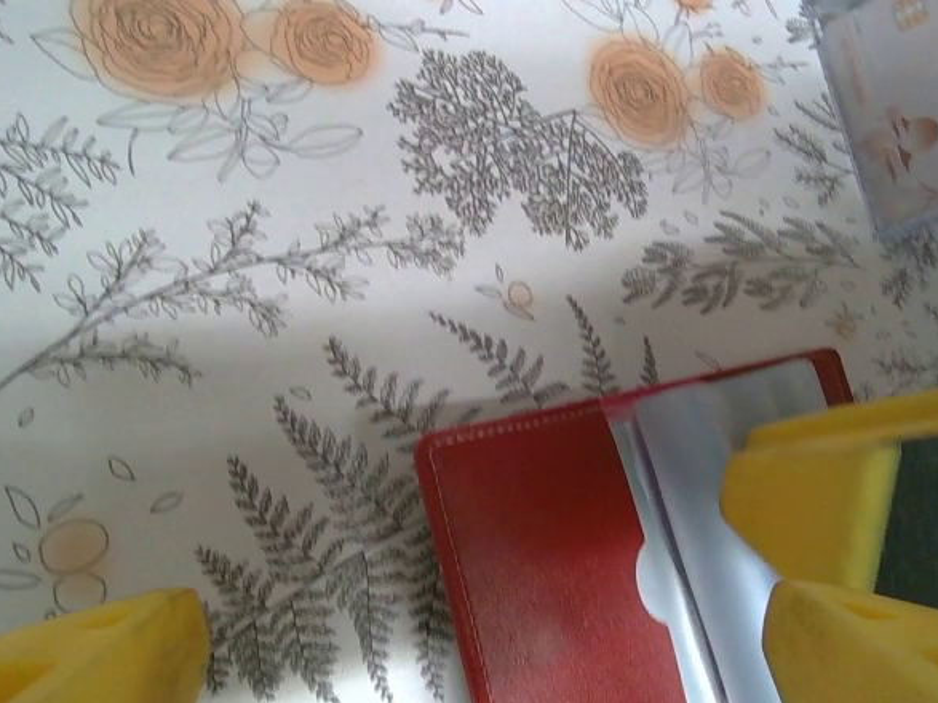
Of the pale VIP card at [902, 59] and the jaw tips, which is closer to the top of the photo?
The pale VIP card at [902, 59]
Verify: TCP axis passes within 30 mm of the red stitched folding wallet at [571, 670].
No
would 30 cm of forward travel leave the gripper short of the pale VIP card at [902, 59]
No
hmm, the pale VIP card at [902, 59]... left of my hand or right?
Right
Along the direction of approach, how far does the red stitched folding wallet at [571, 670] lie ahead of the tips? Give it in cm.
3.7 cm
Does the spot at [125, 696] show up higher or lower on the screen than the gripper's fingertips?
Lower
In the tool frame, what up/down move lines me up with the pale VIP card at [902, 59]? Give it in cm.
Up by 8.1 cm
